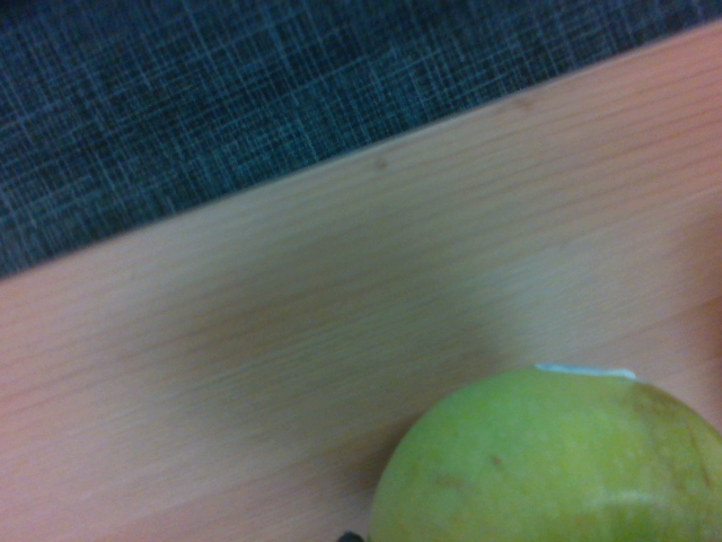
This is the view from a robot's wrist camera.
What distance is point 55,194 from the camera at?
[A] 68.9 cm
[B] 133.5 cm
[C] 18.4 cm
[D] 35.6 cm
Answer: A
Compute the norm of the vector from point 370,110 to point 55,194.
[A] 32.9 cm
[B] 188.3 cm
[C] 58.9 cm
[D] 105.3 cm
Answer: A
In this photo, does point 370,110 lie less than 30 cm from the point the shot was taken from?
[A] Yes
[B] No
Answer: B
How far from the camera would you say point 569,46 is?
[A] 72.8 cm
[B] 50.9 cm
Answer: A
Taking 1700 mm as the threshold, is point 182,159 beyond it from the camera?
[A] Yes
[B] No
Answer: B
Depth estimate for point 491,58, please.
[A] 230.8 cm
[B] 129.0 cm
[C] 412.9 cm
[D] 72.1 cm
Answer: D
